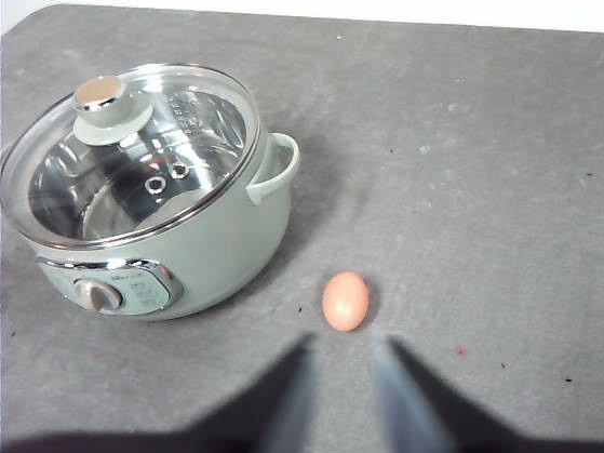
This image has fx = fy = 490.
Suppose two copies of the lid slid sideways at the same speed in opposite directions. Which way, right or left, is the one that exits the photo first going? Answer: left
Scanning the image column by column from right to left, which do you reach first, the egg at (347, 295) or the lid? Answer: the egg
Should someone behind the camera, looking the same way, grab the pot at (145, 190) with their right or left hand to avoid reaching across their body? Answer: left
